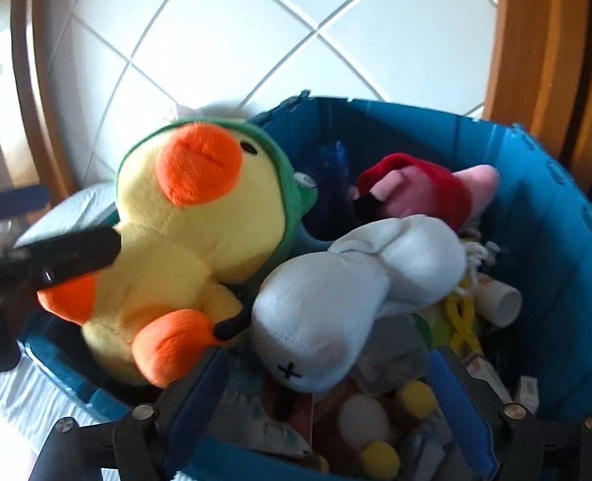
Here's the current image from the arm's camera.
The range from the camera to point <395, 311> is seventeen centimetres.
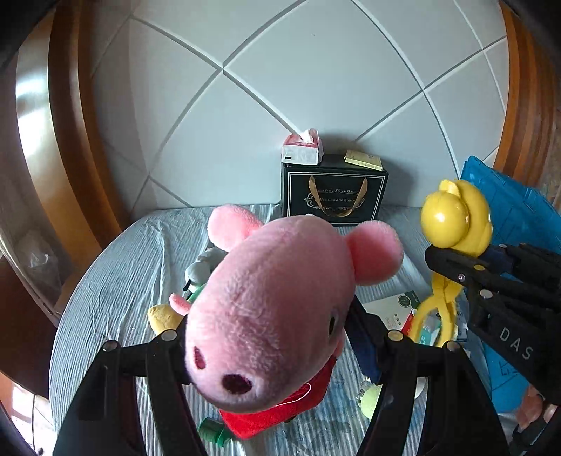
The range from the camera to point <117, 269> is forty-seven centimetres.
